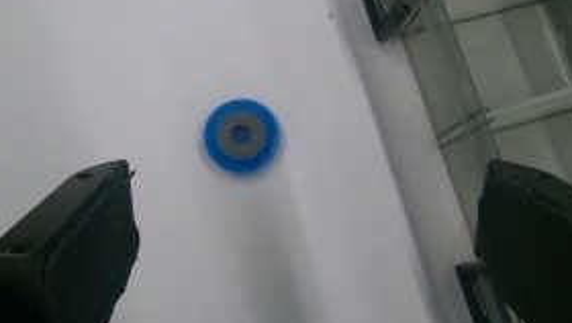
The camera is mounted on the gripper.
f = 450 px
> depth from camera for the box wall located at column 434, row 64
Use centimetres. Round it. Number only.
16
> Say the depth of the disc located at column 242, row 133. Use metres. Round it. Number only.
0.17
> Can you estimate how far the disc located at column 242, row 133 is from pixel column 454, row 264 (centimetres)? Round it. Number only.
10
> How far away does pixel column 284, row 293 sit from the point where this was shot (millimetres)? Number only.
167
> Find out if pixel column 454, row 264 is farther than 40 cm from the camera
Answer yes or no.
no
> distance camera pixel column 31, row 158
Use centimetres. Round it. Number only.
17
